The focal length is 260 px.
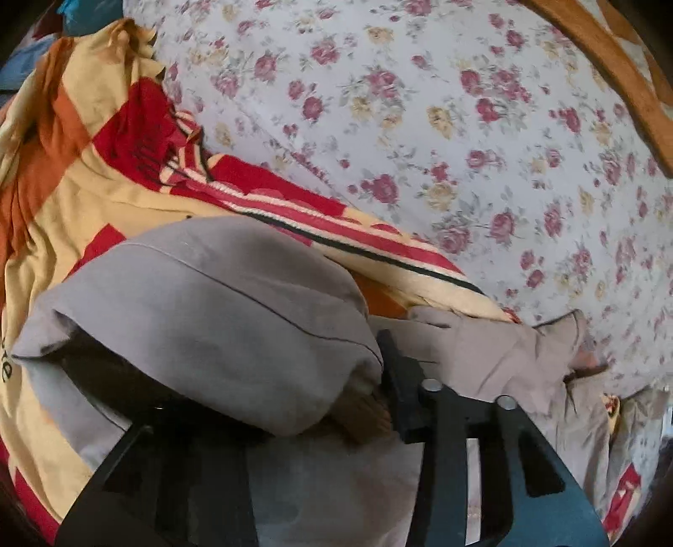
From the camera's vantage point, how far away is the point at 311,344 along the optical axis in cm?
7.7

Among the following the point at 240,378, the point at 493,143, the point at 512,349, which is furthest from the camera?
the point at 512,349

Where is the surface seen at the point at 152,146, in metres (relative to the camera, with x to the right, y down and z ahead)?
(-0.184, -0.132, 0.193)

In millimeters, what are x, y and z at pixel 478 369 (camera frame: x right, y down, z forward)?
(117, 75, 176)

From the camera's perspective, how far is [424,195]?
7.97 inches

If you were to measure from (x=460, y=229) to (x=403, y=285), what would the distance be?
2.86 inches

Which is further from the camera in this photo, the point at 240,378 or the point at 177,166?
the point at 177,166

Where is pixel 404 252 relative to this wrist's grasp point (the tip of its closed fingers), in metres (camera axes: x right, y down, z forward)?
(0.062, -0.055, 0.087)

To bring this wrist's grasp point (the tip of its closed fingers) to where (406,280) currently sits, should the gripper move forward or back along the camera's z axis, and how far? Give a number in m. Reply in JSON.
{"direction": "forward", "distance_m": 0.084}

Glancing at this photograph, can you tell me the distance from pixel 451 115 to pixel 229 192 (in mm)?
204

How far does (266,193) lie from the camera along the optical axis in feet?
0.706

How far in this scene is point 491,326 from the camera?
198 mm

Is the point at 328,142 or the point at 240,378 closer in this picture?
the point at 240,378

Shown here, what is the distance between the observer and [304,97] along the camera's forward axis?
0.190m

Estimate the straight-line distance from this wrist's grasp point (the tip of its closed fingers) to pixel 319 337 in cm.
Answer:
5.4

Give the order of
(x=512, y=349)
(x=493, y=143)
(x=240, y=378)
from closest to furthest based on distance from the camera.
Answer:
(x=240, y=378)
(x=493, y=143)
(x=512, y=349)

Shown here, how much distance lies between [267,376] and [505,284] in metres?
0.242

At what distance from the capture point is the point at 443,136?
7.03 inches

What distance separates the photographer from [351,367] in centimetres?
8.3

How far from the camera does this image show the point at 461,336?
187 millimetres

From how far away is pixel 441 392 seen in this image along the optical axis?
7.1 cm

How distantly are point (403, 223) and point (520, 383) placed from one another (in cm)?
18.9

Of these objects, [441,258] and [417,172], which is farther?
[441,258]

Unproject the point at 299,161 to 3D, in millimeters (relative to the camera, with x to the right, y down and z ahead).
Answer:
(-30, -104, 219)

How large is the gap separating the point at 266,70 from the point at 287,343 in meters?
0.246

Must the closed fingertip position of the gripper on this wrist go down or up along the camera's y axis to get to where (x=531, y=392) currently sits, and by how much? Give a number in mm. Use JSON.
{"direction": "down", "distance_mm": 79}
